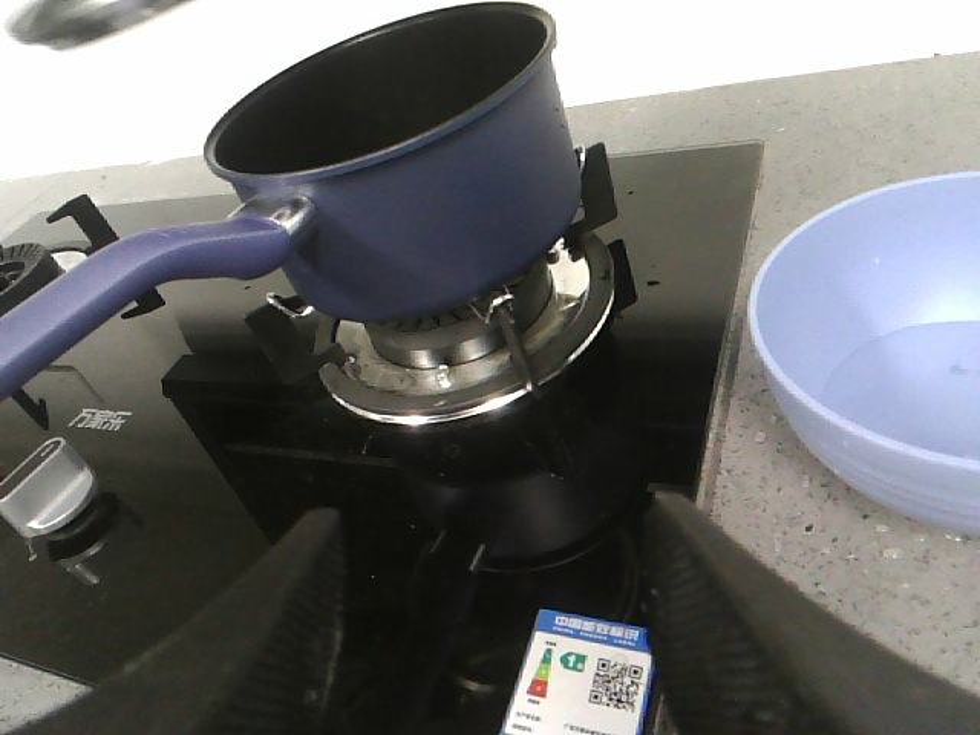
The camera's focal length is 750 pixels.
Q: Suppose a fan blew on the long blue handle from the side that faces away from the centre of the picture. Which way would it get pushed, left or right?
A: Right.
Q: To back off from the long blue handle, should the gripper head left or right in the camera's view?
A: Right.
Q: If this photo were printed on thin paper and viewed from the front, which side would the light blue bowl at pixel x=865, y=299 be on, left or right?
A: Right.
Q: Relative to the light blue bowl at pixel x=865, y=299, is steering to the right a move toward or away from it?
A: Toward.
